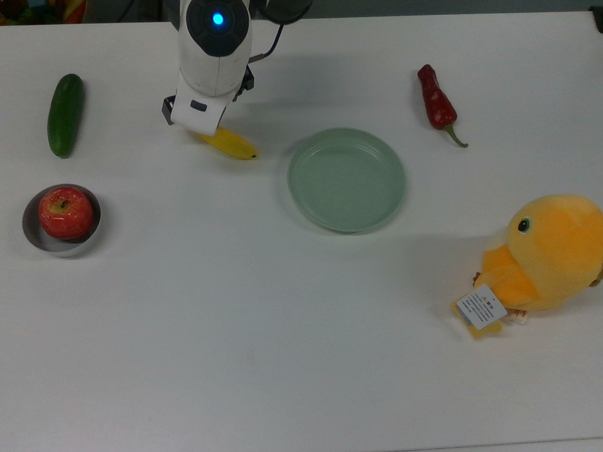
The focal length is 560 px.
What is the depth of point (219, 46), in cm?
61.6
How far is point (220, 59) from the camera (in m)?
0.63
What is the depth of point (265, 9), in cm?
68.4
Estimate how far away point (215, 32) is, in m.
0.61
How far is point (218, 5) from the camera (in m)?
0.61
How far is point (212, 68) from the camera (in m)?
0.64
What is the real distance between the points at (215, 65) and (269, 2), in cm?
11.5
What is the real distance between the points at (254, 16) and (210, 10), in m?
0.10
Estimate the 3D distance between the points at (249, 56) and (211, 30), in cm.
5.8
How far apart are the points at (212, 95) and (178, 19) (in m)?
0.11
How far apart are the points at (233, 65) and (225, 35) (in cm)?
3.8
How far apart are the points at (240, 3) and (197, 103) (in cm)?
16.8
